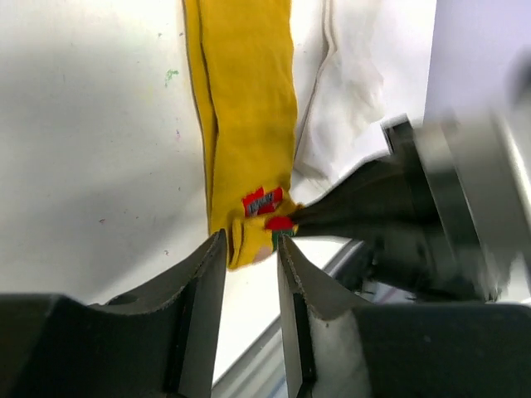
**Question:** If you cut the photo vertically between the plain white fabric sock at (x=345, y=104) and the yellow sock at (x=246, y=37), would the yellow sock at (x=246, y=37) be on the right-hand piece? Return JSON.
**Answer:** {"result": "no"}

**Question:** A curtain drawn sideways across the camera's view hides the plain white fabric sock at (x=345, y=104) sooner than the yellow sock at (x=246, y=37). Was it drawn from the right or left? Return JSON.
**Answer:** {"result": "right"}

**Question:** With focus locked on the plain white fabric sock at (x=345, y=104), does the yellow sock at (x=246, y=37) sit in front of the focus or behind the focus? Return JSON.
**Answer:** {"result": "in front of the focus"}

